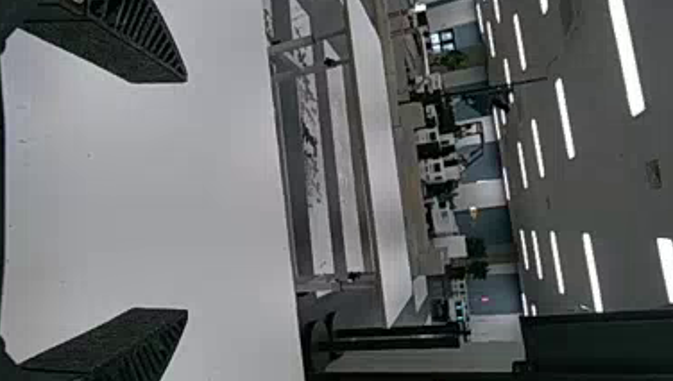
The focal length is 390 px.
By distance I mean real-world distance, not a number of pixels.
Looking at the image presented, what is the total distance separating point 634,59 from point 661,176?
43.80 inches

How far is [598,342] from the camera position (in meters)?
1.408

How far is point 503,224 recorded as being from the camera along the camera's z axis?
12394 millimetres

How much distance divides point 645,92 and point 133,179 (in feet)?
14.654

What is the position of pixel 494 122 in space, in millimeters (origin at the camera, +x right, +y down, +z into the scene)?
(4676, -2013, 11545)

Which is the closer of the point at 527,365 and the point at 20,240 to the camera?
the point at 20,240

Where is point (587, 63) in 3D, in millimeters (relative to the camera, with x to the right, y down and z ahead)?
(3132, -1586, 4866)

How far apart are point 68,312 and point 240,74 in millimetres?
378

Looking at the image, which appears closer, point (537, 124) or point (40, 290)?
point (40, 290)

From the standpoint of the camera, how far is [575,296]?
6881 millimetres

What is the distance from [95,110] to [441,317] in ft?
36.811

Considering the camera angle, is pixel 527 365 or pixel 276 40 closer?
pixel 527 365

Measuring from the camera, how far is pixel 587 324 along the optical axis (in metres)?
1.444

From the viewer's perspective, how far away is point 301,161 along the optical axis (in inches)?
105.30

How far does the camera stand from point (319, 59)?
3391mm

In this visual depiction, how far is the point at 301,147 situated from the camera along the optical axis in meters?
2.713

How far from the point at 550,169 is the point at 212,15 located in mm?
8338

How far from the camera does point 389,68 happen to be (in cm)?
687.4

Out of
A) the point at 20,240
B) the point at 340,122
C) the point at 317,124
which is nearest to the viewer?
the point at 20,240

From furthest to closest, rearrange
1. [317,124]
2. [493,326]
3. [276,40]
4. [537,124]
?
[493,326] → [537,124] → [317,124] → [276,40]

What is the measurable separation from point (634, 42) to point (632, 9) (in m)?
0.290

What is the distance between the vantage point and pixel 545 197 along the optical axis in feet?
27.504

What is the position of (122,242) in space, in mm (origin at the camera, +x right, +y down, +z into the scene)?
(-179, 43, 320)
